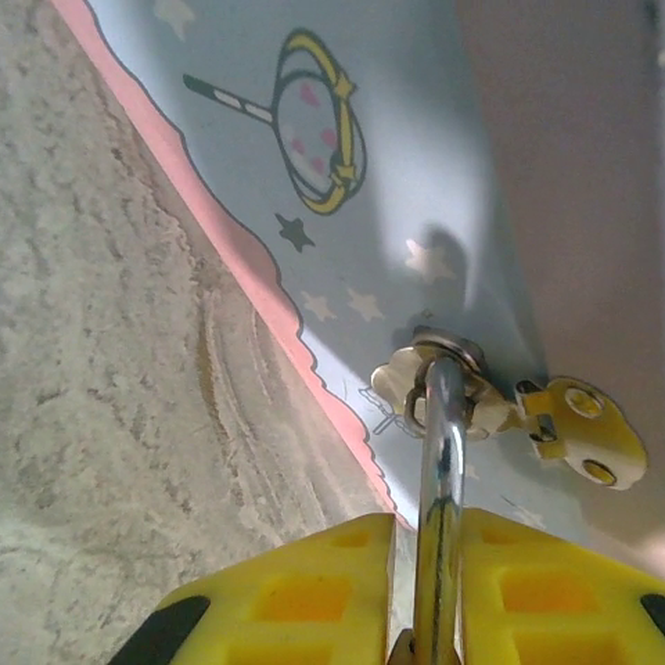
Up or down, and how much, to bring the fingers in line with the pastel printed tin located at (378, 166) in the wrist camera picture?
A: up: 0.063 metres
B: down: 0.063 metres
A
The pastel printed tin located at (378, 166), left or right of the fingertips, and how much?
left: 0.005 metres
